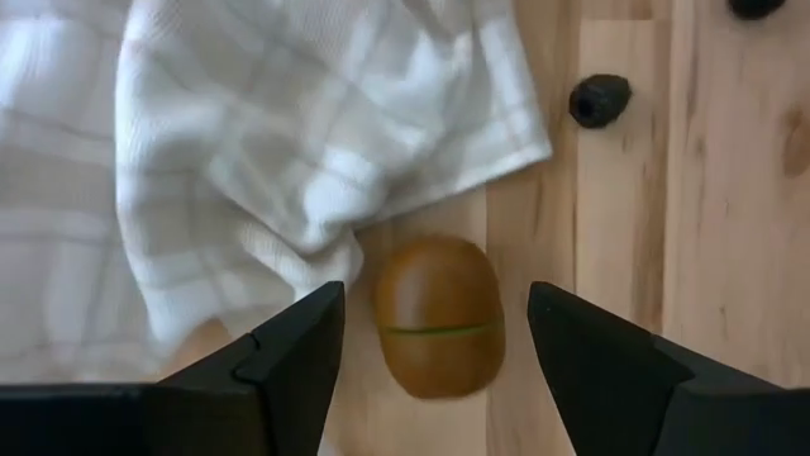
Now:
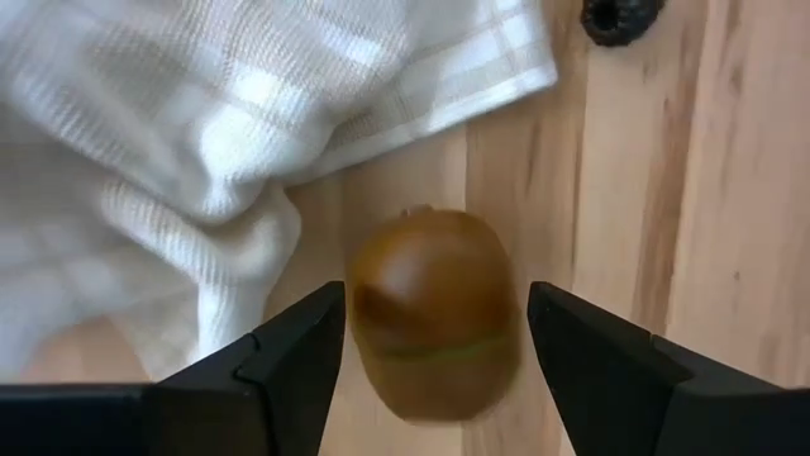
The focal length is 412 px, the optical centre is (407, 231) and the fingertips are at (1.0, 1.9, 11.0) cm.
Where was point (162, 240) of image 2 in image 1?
[277, 262]
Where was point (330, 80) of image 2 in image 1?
[389, 156]
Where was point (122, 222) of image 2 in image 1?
[253, 249]
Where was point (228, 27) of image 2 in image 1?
[326, 125]
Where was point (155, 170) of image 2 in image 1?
[275, 216]
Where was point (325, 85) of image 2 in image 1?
[386, 160]
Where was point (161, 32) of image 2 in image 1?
[286, 129]
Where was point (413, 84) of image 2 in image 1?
[446, 158]
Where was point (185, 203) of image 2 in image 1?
[292, 238]
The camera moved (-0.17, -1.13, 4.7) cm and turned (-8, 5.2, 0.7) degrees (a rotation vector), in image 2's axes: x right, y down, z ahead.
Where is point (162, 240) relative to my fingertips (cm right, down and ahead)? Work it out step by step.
Same point in image 1: (277, 262)
Lens distortion: small
Corrected for the turn = (277, 262) rotated by (8, -5.2, -0.7) degrees = (235, 206)
Parallax in x = 235 - 162 = 73 px
Pixels from centre = 235 - 407 = -172 px
Depth = (focal length × move right - pixels from centre × move ahead) / parallax = (412 × (-0.17) - (-172) × 4.7) / 73 = (-70.04 - (-808.4)) / 73 = 738.36 / 73 = 10.1 cm
Right of the camera = (x - centre x) × depth / focal length = (162 - 407) × 10.1 / 412 = -6.0 cm
Down from the camera = (y - centre y) × depth / focal length = (240 - 231) × 10.1 / 412 = 0.2 cm
Offset = (right, down, depth) - fingertips = (-6.0, 0.2, 10.1) - (1.0, 1.9, 11.0) = (-7.0, -1.7, -0.9) cm
Is that point where the fingertips would close? no
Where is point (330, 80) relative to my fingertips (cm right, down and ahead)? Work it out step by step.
Same point in image 1: (389, 156)
Lens distortion: small
Corrected for the turn = (389, 156) rotated by (8, -5.2, -0.7) degrees = (349, 94)
Parallax in x = 349 - 330 = 19 px
Pixels from centre = 349 - 407 = -58 px
Depth = (focal length × move right - pixels from centre × move ahead) / parallax = (412 × (-0.17) - (-58) × 4.7) / 19 = (-70.04 - (-272.6)) / 19 = 202.56 / 19 = 10.7 cm
Right of the camera = (x - centre x) × depth / focal length = (330 - 407) × 10.7 / 412 = -2.0 cm
Down from the camera = (y - centre y) × depth / focal length = (80 - 231) × 10.7 / 412 = -3.9 cm
Offset = (right, down, depth) - fingertips = (-2.0, -3.9, 10.7) - (1.0, 1.9, 11.0) = (-3.0, -5.8, -0.3) cm
Is that point where the fingertips would close? no
